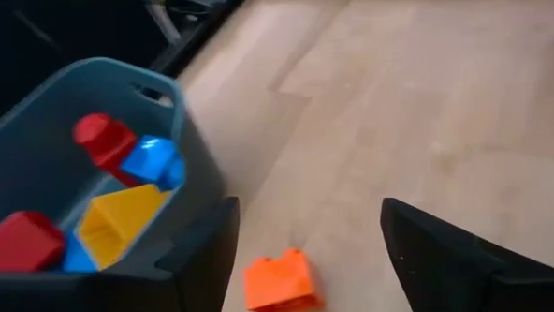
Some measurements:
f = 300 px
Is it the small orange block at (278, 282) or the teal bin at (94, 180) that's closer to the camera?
The small orange block.
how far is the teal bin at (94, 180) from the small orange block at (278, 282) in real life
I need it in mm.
About 193 mm.
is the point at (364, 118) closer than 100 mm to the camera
No.
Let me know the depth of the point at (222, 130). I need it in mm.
About 255 mm.
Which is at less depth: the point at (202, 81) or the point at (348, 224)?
The point at (348, 224).
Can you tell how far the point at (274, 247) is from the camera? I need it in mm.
About 181 mm.
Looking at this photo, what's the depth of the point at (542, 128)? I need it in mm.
About 169 mm.
